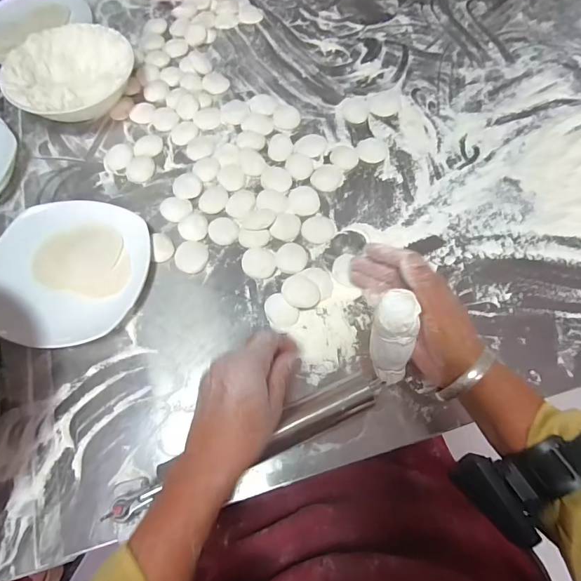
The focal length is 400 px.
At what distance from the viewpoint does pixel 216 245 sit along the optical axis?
1.537 ft

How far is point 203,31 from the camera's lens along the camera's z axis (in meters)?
0.639

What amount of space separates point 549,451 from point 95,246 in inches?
18.49

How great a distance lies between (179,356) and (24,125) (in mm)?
421

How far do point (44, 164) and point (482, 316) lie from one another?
0.574 m

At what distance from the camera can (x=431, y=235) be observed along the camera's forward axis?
0.481 meters

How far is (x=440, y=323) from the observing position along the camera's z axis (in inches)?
12.63

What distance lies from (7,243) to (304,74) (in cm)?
46.3

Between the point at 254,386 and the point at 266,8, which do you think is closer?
the point at 254,386

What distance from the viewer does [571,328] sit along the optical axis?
0.427m

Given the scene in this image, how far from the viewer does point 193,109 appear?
22.13 inches

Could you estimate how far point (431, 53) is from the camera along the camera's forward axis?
2.084ft

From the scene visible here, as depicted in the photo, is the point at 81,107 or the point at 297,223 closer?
the point at 297,223

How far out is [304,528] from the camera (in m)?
0.397

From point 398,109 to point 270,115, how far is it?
17.9 cm

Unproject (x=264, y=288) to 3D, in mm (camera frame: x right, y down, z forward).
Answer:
(-30, -1, 446)

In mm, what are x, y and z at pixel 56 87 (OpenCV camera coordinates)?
(-315, -272, 545)

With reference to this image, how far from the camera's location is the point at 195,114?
21.95 inches

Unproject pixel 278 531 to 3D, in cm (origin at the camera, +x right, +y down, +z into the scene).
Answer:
(-1.2, 24.7, 39.1)

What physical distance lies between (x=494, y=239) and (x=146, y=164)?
0.444m

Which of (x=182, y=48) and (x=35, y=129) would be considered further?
(x=182, y=48)

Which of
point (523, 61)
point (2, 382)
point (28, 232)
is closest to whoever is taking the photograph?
point (2, 382)

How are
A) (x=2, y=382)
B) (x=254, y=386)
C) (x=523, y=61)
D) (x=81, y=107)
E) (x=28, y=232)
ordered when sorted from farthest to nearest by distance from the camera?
(x=523, y=61) → (x=81, y=107) → (x=28, y=232) → (x=2, y=382) → (x=254, y=386)
